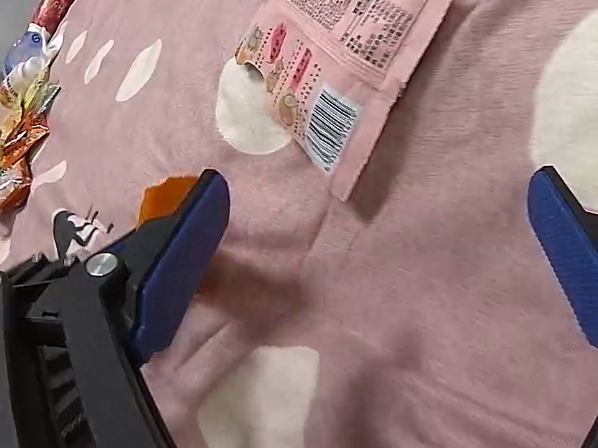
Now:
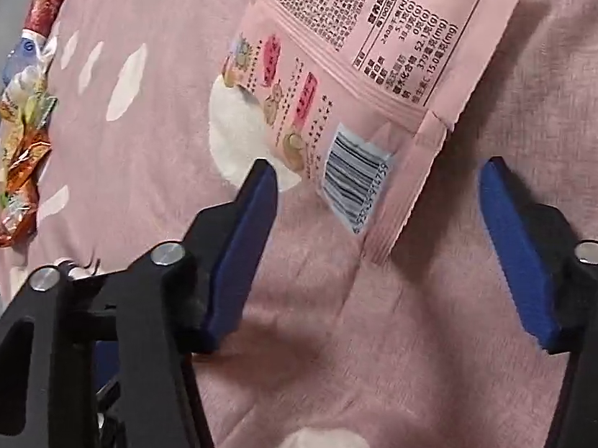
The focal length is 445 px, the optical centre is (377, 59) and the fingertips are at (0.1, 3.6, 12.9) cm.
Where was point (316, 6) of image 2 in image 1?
[317, 2]
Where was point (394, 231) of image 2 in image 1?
[357, 168]
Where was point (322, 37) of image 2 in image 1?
[319, 23]
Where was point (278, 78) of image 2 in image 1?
[281, 56]
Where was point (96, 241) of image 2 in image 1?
[94, 199]
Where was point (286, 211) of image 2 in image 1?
[272, 169]
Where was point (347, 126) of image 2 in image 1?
[329, 85]
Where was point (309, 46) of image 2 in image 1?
[309, 29]
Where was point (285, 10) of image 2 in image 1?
[293, 5]
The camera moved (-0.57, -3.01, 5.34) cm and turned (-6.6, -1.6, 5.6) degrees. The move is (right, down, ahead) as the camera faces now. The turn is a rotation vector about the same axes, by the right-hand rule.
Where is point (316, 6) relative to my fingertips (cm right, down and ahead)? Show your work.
Match in image 1: (317, 2)
Lens distortion: small
Without the rotation = (317, 2) rotated by (6.6, 1.6, -5.6) degrees = (321, -45)
Shift in y = -45 − 6 = -51 px
Pixels from centre = -45 − 59 = -104 px
Depth = (focal length × move down − pixels from centre × move ahead) / shift = (445 × (-3.01) − (-104) × 5.34) / (-51) = (-1339.45 − (-555.36)) / (-51) = -784.09 / (-51) = 15.4 cm
Right of the camera = (x − centre x) × depth / focal length = (316 − 377) × 15.4 / 445 = -2.1 cm
Down from the camera = (y − centre y) × depth / focal length = (6 − 59) × 15.4 / 445 = -1.8 cm
From the fingertips = (right, down, depth) − fingertips = (-2.1, -1.8, 15.4) − (0.1, 3.6, 12.9) = (-2.2, -5.4, 2.5) cm
Between the fingers? no
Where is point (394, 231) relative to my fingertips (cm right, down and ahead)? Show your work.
Match in image 1: (357, 168)
Lens distortion: small
Without the rotation = (357, 168) rotated by (6.6, 1.6, -5.6) degrees = (378, 116)
Shift in y = 116 − 231 = -115 px
Pixels from centre = 116 − 59 = 57 px
Depth = (focal length × move down − pixels from centre × move ahead) / shift = (445 × (-3.01) − 57 × 5.34) / (-115) = (-1339.45 − 304.38) / (-115) = -1643.83 / (-115) = 14.3 cm
Right of the camera ≈ 0.6 cm
Down from the camera ≈ 5.8 cm
From the fingertips = (right, down, depth) − fingertips = (0.6, 5.8, 14.3) − (0.1, 3.6, 12.9) = (0.5, 2.2, 1.4) cm
Between the fingers? no
